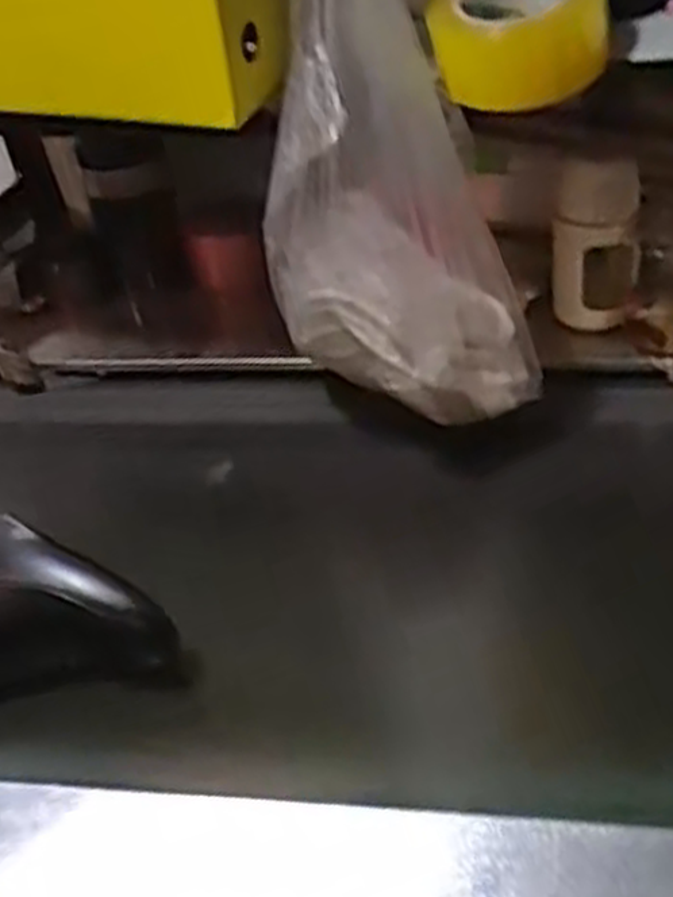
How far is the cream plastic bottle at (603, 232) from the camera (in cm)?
96.6
